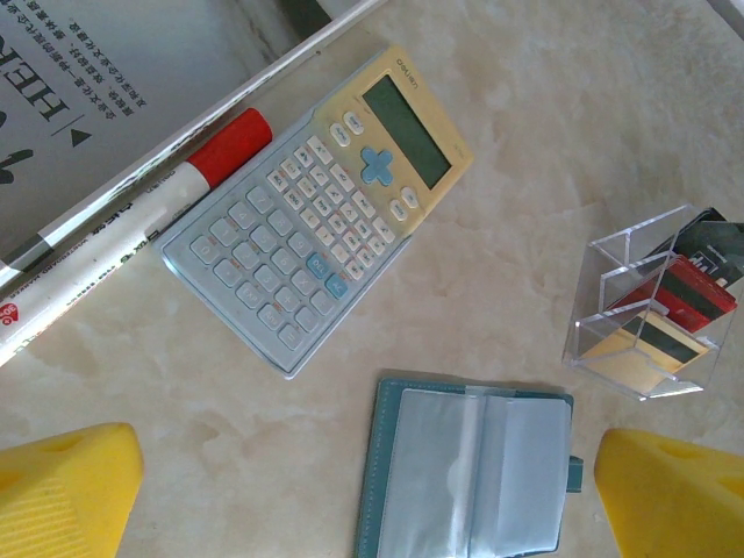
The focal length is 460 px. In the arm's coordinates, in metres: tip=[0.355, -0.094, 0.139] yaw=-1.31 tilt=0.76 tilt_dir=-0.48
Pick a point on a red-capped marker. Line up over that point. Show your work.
Red-capped marker: pixel (127, 227)
Going straight down, the gripper lands at: (212, 378)
Offset right in the image ~ -0.038 m
Offset up in the image ~ 0.060 m
Image right, in the arm's axes = (cos(yaw), sin(yaw)) = (cos(-1.31), sin(-1.31)) = (0.258, -0.966)
Image up, in the arm's axes = (-sin(yaw), cos(yaw)) = (0.966, 0.258)
Move = offset right * image right + offset up * image up = -0.038 * (0.258, -0.966) + 0.060 * (0.966, 0.258) = (0.048, 0.052) m
Target = tip + move = (0.355, -0.094) + (0.048, 0.052) = (0.403, -0.042) m
Distance to move = sqrt(0.048**2 + 0.052**2) = 0.071 m
Lined up already (within 0.02 m)? 0.071 >= 0.02, so no
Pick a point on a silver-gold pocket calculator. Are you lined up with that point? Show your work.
Silver-gold pocket calculator: pixel (321, 205)
Going straight down, the gripper lands at: (212, 378)
Offset right in the image ~ 0.041 m
Offset up in the image ~ 0.077 m
Image right, in the arm's axes = (cos(yaw), sin(yaw)) = (cos(-1.31), sin(-1.31)) = (0.258, -0.966)
Image up, in the arm's axes = (-sin(yaw), cos(yaw)) = (0.966, 0.258)
Move = offset right * image right + offset up * image up = 0.041 * (0.258, -0.966) + 0.077 * (0.966, 0.258) = (0.085, -0.020) m
Target = tip + move = (0.355, -0.094) + (0.085, -0.020) = (0.440, -0.114) m
Distance to move = sqrt(0.085**2 + (-0.020)**2) = 0.087 m
Lined up (within 0.02 m)? 0.087 >= 0.02, so no
